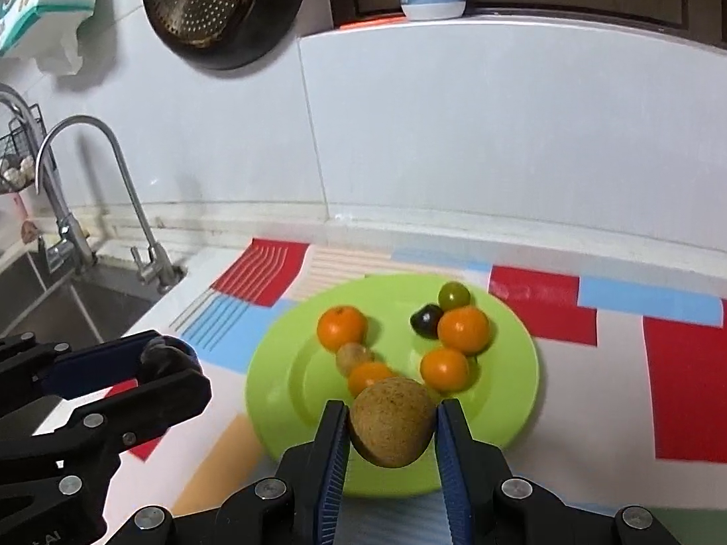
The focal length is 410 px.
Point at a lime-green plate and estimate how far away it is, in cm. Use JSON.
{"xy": [280, 377], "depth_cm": 30.5}
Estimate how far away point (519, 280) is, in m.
0.369
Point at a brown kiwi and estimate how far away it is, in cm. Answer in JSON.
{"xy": [391, 423], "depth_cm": 10.5}
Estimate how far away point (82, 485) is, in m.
0.071
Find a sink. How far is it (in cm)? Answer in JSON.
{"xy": [48, 304], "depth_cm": 51.8}
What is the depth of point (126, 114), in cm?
45.5
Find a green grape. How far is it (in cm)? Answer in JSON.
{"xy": [454, 295], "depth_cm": 32.8}
